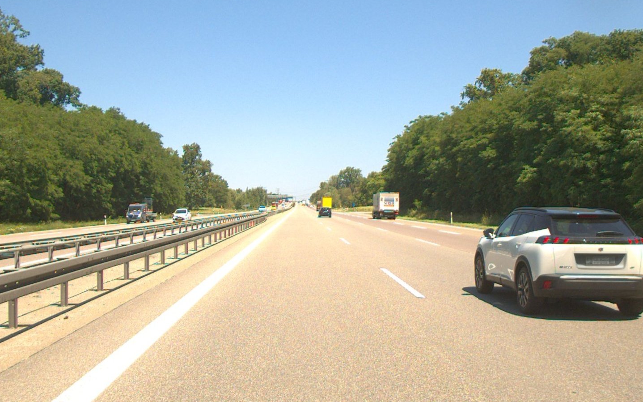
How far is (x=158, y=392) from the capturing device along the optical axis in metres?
5.96

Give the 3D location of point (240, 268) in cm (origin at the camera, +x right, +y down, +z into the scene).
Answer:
(-199, 159, 1774)

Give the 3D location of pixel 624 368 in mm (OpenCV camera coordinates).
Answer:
(2949, 1554, 7048)

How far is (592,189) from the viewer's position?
55.0 m

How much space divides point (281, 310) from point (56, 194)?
74.7 m

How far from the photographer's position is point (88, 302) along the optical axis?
11579 mm

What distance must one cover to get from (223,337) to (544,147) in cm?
5503

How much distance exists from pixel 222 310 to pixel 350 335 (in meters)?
2.64

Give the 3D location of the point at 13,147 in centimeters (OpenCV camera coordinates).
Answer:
(-2925, -483, 6823)

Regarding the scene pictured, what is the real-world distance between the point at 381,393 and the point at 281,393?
32.7 inches

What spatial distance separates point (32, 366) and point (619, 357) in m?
5.98

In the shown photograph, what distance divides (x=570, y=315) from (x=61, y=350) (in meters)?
6.04

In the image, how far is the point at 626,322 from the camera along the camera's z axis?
393 inches

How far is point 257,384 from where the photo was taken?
6.30 meters

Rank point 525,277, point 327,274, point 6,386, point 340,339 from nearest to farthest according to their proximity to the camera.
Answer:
point 6,386 < point 340,339 < point 525,277 < point 327,274

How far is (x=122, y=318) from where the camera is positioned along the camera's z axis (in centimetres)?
979

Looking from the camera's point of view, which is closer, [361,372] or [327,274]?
[361,372]

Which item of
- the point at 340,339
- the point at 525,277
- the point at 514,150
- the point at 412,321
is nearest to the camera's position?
the point at 340,339

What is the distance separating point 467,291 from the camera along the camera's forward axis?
13.4 metres

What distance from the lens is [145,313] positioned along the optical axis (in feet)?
33.6

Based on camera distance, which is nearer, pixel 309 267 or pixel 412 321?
pixel 412 321

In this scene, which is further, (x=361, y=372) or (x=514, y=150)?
(x=514, y=150)

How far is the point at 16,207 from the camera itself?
71946 millimetres
